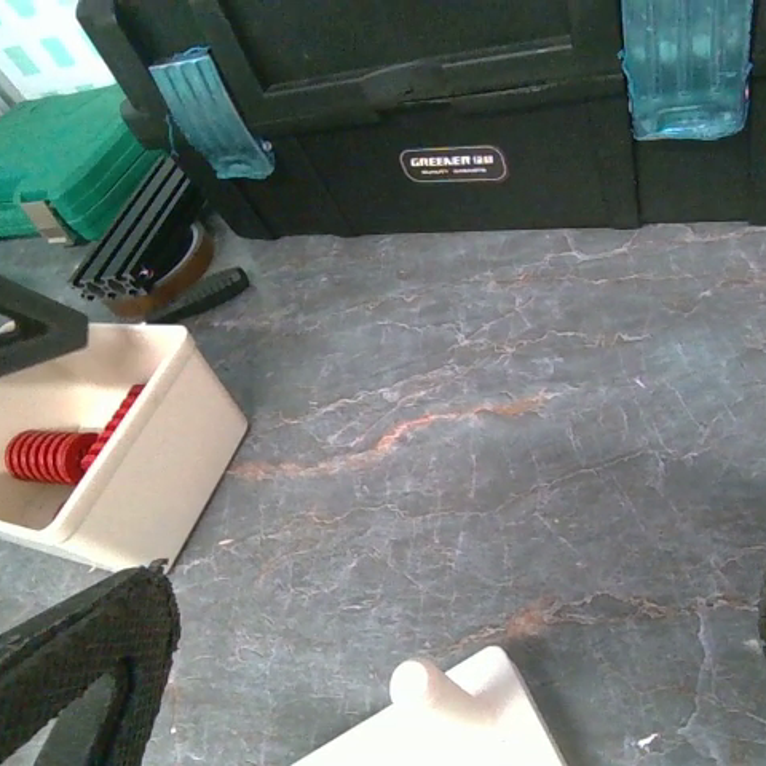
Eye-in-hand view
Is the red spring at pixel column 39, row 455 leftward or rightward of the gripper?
left

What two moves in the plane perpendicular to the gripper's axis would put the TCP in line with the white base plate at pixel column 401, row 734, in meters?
left: 0.016; down: 0.126

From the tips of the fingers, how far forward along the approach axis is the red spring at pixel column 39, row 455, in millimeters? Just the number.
203

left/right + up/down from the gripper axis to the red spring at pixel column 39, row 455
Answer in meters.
left: 0.224; down: 0.113

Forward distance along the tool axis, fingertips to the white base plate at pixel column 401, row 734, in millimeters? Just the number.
59

